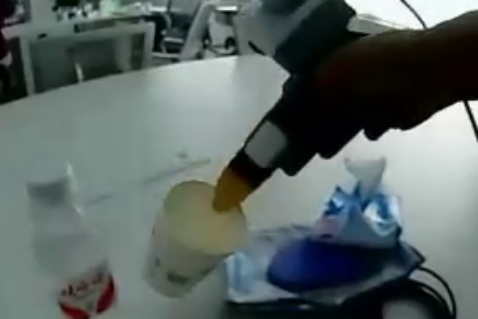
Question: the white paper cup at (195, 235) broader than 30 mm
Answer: Yes.

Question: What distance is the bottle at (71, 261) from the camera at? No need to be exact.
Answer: Approx. 20 cm.

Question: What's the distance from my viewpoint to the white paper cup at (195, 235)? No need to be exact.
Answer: Approx. 23 cm.

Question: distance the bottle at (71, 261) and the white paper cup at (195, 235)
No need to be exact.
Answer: Approx. 8 cm.

